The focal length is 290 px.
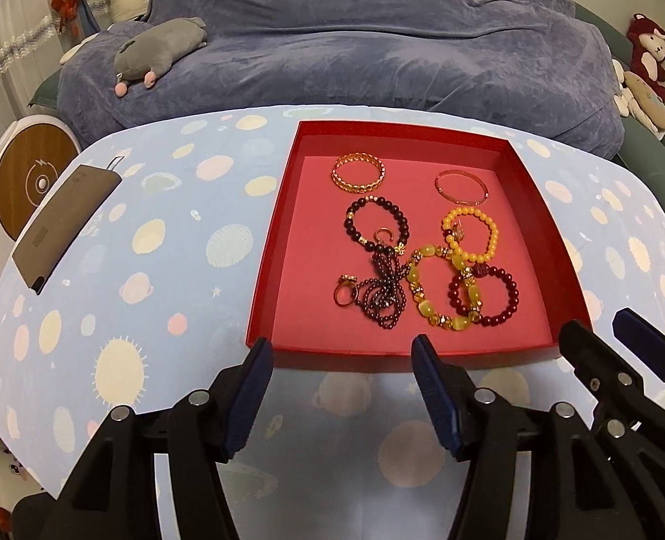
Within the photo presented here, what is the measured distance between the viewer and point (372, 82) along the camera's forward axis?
2.228 feet

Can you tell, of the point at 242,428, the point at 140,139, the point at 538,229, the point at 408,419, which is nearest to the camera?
the point at 242,428

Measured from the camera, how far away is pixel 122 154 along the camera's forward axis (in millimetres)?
364

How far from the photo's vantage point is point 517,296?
21.3cm

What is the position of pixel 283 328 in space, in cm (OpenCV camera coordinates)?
(-3.6, 4.3, 20.9)

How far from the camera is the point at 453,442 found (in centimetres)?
6.1

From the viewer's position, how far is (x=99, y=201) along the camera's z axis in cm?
29.5

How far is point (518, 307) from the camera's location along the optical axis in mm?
210

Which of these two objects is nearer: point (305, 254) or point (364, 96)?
point (305, 254)

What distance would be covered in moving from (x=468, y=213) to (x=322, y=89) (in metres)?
0.644

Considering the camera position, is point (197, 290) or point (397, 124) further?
point (397, 124)

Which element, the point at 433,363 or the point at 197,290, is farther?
the point at 197,290

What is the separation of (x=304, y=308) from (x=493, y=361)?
0.467 ft

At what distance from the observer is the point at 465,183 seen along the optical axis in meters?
0.291

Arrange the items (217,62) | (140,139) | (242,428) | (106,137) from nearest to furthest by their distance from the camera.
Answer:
(242,428), (140,139), (106,137), (217,62)

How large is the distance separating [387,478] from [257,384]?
12.6 cm

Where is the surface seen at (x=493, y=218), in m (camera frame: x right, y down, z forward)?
(0.166, -0.053, 0.263)

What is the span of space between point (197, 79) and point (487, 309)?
951 mm

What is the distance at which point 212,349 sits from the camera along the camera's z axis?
203mm

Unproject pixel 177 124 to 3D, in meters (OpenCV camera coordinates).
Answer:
(-0.264, -0.243, 0.394)

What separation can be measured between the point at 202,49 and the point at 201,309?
1158 millimetres

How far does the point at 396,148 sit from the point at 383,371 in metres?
0.237

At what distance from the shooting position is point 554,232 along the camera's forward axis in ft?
0.651
